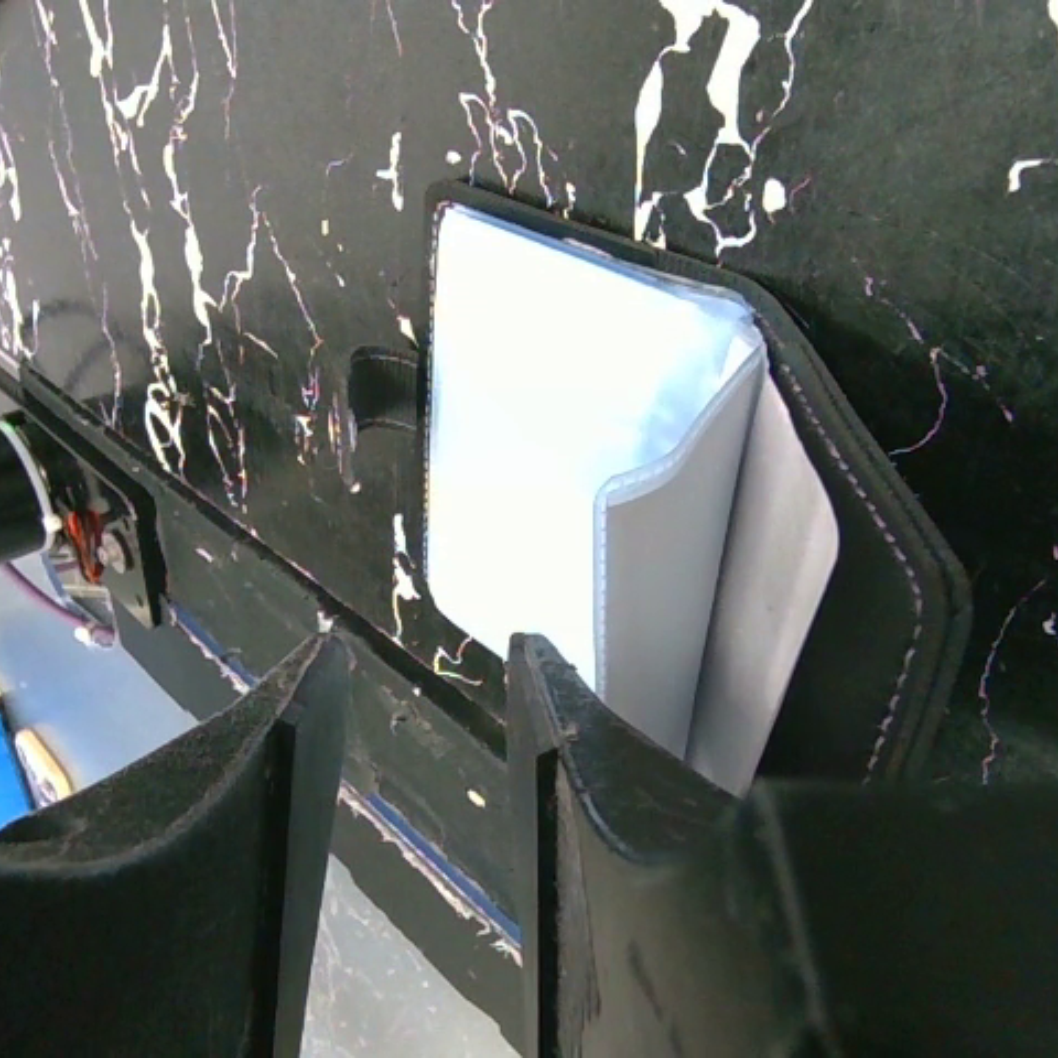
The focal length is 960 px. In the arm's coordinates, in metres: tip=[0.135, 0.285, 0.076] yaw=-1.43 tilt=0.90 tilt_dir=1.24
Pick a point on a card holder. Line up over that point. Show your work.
Card holder: pixel (640, 508)
Where the gripper would land: (670, 522)
Offset right in the image ≈ 0.010 m, after correcting for the viewing angle (in raw pixels, the point is left of the landing spot)
Offset up in the image ≈ 0.015 m
Image right, in the arm's axes = (cos(yaw), sin(yaw)) = (cos(-1.43), sin(-1.43)) = (0.140, -0.990)
Image up, in the arm's axes = (-sin(yaw), cos(yaw)) = (0.990, 0.140)
Move = offset right · image right + offset up · image up = 0.010 · (0.140, -0.990) + 0.015 · (0.990, 0.140) = (0.016, -0.008) m
Goal = tip + move = (0.135, 0.285) + (0.016, -0.008) = (0.151, 0.277) m
Distance to move = √(0.016² + (-0.008)²) = 0.018 m
Lined up before moving (within 0.02 m)? 0.018 < 0.02, so yes
